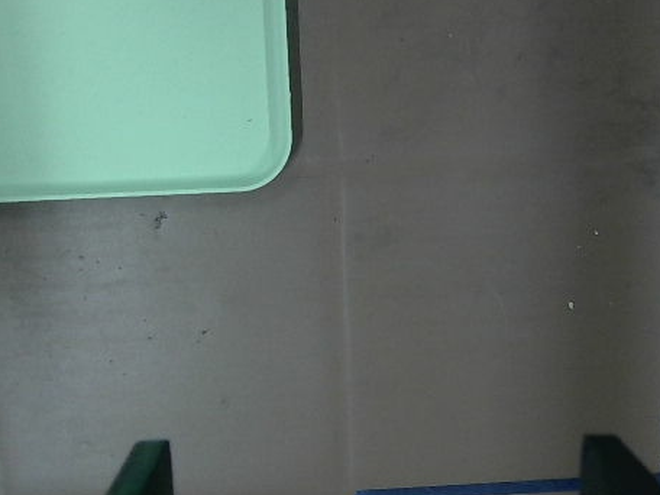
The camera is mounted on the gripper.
<question>Along the gripper's pointing direction, how far is the fingertip plane from the rectangular mint-green tray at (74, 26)? Answer in a sentence.</question>
<answer>The along-axis distance from the fingertips to the rectangular mint-green tray works out to 0.273 m.</answer>
<question>How far is the rectangular mint-green tray laterally from where the fingertips are? Answer in a sentence.</question>
<answer>Measured left/right from the fingertips, the rectangular mint-green tray sits 0.169 m to the left.</answer>
